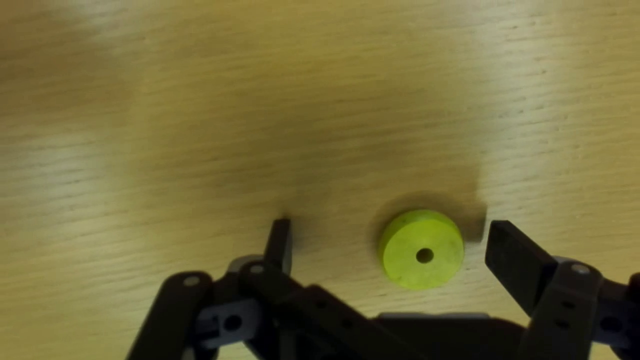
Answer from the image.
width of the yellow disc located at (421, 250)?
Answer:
3.7 cm
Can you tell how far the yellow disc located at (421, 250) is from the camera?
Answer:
16.5 cm
